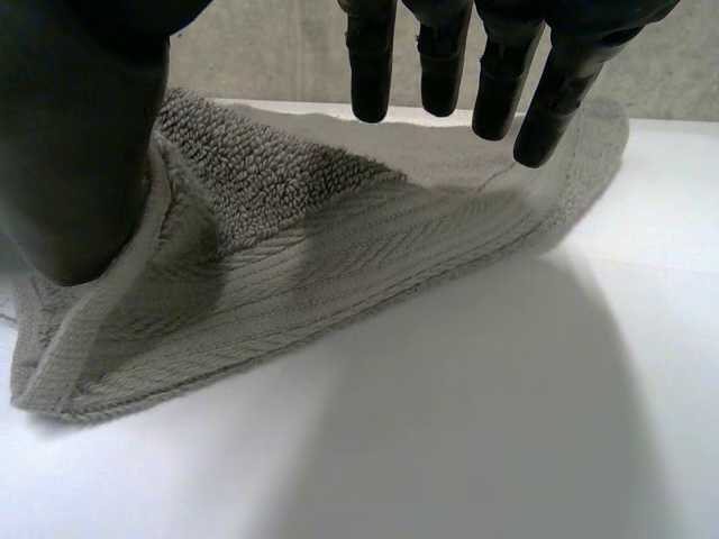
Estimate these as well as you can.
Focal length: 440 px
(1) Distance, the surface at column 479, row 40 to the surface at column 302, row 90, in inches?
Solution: approx. 11.1 inches
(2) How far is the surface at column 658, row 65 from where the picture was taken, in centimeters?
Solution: approx. 58.7 centimeters
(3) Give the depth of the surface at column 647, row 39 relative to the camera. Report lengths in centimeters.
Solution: approx. 57.8 centimeters
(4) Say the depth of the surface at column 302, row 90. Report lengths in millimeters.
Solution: approx. 725 millimeters
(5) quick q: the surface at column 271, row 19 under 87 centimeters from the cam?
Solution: yes
